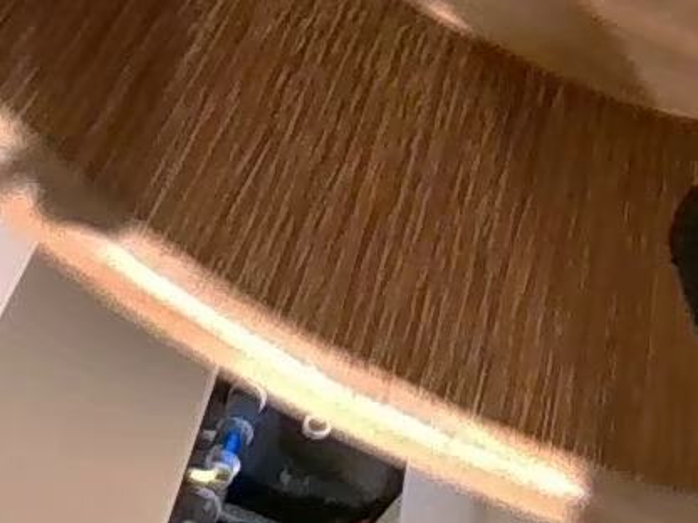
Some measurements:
what depth is the pulled-out wooden drawer seen at <289, 129> at
(1) 6.0 centimeters
(2) 21.6 centimeters
(3) 9.2 centimeters
(4) 14.1 centimeters
(2)
What distance is the point at <150, 168> from the camera at?
(1) 12.7 centimeters
(2) 8.4 centimeters
(3) 19.2 centimeters
(4) 5.6 centimeters
(3)
Find the depth of the point at <260, 46>.
(1) 22.2 centimeters
(2) 42.7 centimeters
(1)
How far back from the lens is the point at <108, 341>?
(1) 62.2 centimeters
(2) 36.8 centimeters
(3) 21.8 centimeters
(3)
Guess how far the point at <416, 403> is from the lens.
(1) 10.5 centimeters
(2) 20.0 centimeters
(2)
What is the depth value of the point at <319, 212>?
(1) 33.3 centimeters
(2) 21.1 centimeters
(2)
Can you tell how far the point at <427, 403> is from the camera?
(1) 9.3 centimeters
(2) 20.0 centimeters
(2)
What's the depth of the point at <156, 84> in this frame?
(1) 19.9 centimeters
(2) 12.2 centimeters
(1)
